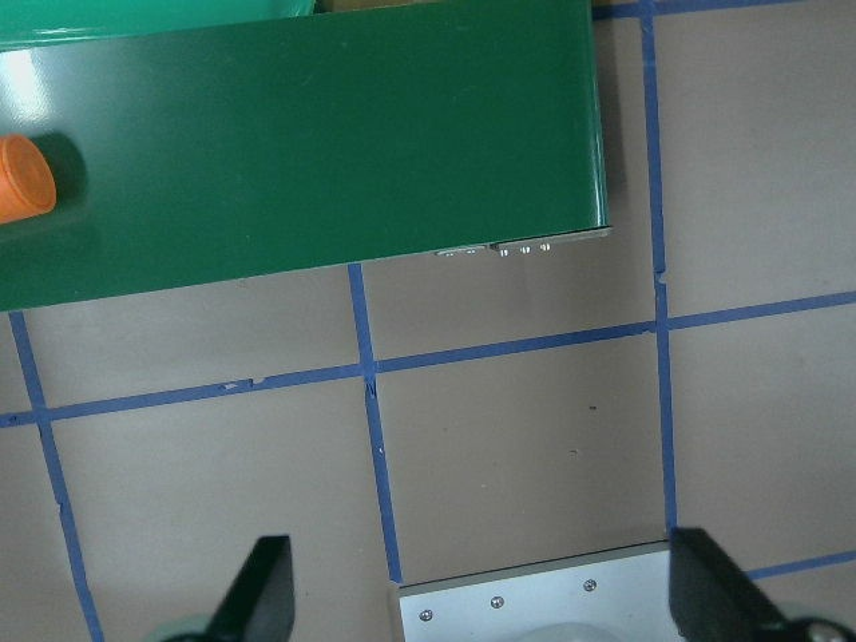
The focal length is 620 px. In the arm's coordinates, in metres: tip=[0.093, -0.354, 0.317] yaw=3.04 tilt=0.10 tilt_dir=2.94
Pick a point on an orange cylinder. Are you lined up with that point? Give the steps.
Orange cylinder: pixel (28, 187)
Where the gripper would land: (407, 346)
Error right in the image ≈ -0.215 m
Error up in the image ≈ 0.114 m
Image right, in the arm's axes = (cos(yaw), sin(yaw)) = (cos(3.04), sin(3.04)) = (-0.995, 0.101)
Image up, in the arm's axes = (-sin(yaw), cos(yaw)) = (-0.101, -0.995)
Move = error right · image right + error up · image up = -0.215 · (-0.995, 0.101) + 0.114 · (-0.101, -0.995) = (0.202, -0.135) m
New position = tip + move = (0.093, -0.354) + (0.202, -0.135) = (0.295, -0.489) m
Length of the move = √(0.202² + (-0.135)²) = 0.243 m
Lined up (within 0.02 m)? 0.243 ≥ 0.02, so no
